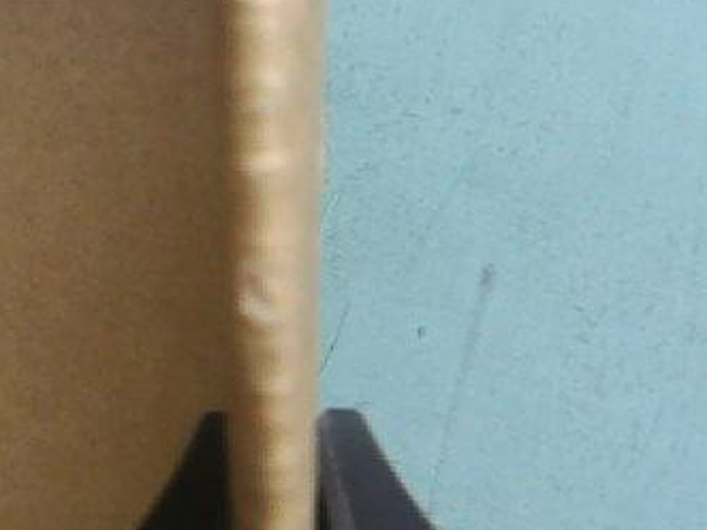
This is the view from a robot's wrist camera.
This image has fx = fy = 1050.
| the surface at (x=381, y=334) z-depth | 0.44m. |
| the surface at (x=344, y=118) z distance from camera | 0.46m. |
| range the surface at (x=458, y=242) to the surface at (x=451, y=293) | 0.02m. |
| the surface at (x=451, y=293) distance to camera | 0.44m. |
| the surface at (x=656, y=112) depth from viewpoint | 0.48m. |
